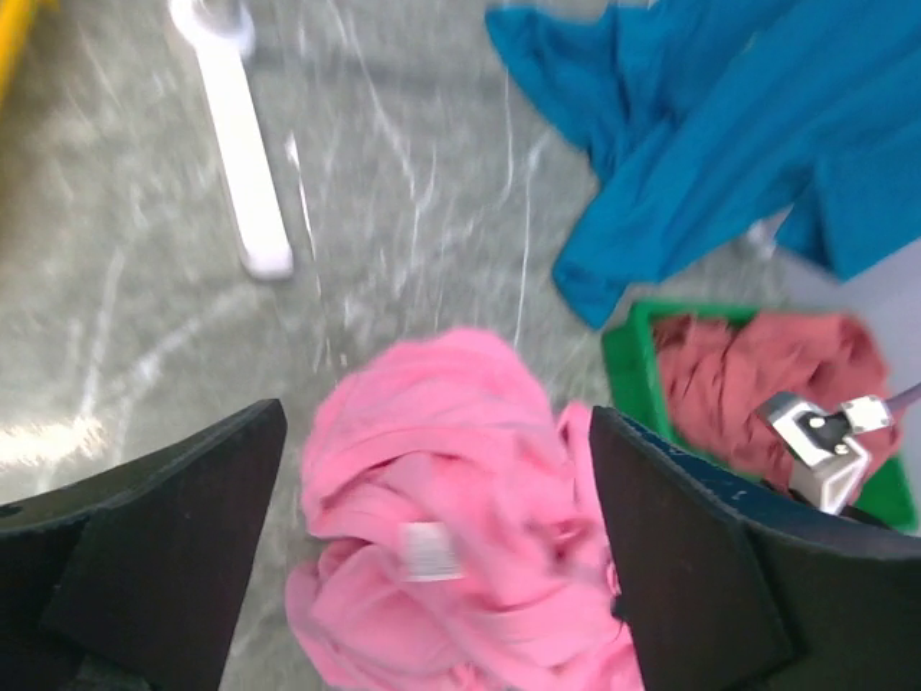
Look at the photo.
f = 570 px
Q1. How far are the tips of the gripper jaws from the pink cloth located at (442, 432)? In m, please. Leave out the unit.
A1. 0.200

